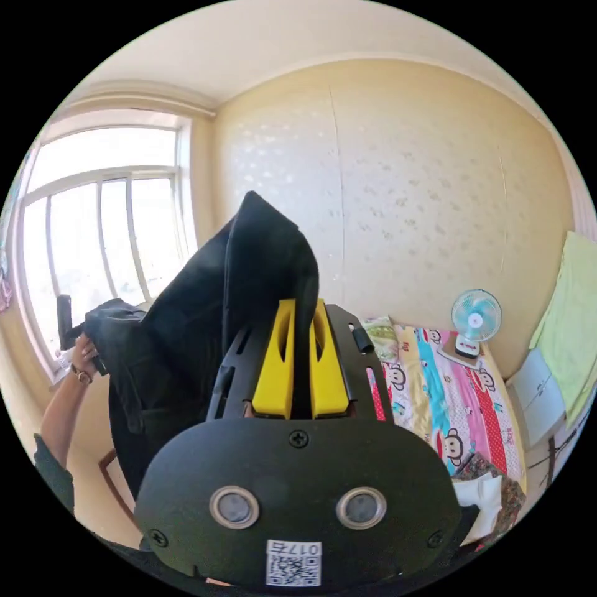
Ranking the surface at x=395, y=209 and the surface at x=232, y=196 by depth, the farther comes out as the surface at x=232, y=196.
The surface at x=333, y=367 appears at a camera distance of three inches.
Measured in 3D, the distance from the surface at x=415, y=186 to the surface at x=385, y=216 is eleven inches.
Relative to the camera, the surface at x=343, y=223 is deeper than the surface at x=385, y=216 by seven inches.
